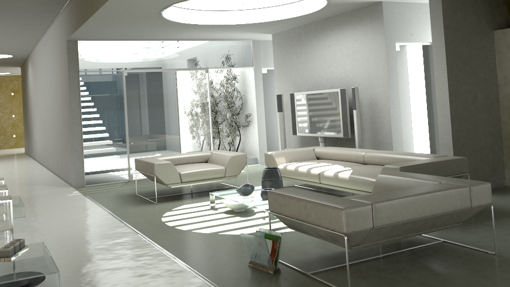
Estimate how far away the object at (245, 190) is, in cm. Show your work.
Endpoints: (236, 189), (254, 189)
True size ≈ 22.2 cm
Size in pixels = 254 − 236 = 18 px
Focal length ≈ 510 px
Distance from the camera = focal length × true size / size in pixels = 510 × 22.2 / 18 = 629.0 cm
